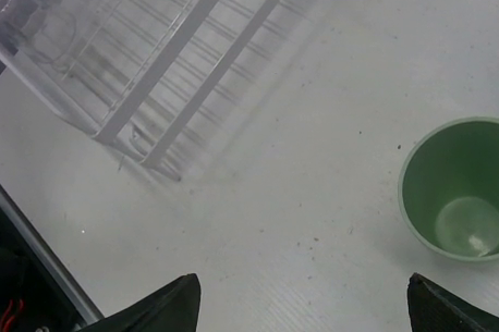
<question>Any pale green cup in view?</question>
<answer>yes</answer>
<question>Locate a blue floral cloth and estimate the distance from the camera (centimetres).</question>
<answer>can't see any blue floral cloth</answer>
